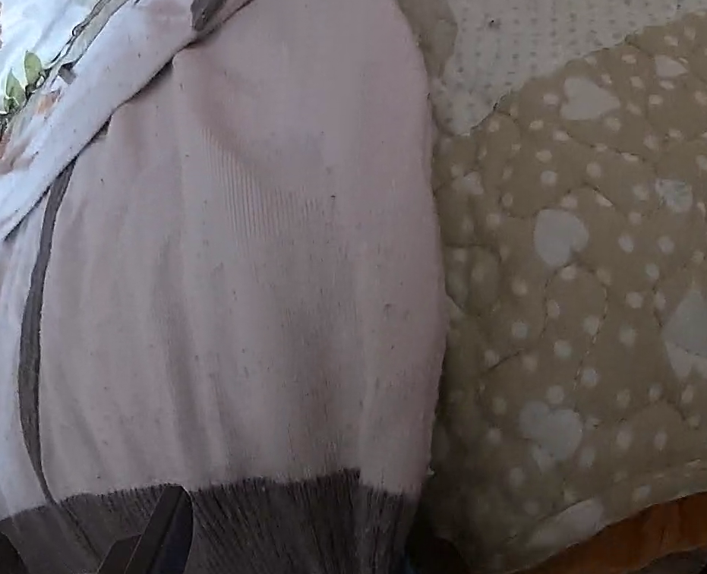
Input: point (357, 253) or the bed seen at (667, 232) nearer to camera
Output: bed seen at (667, 232)
